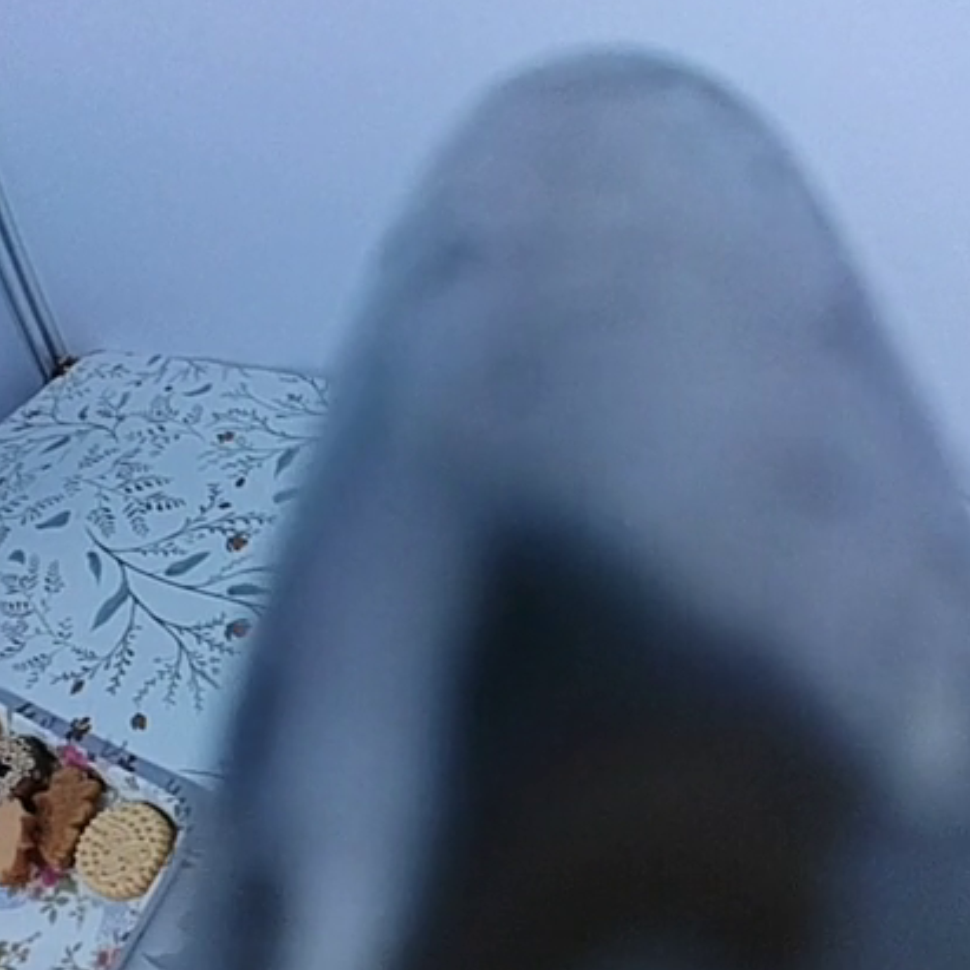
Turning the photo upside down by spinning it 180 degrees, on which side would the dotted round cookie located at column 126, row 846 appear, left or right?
Right.
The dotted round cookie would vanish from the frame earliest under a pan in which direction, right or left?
Right.
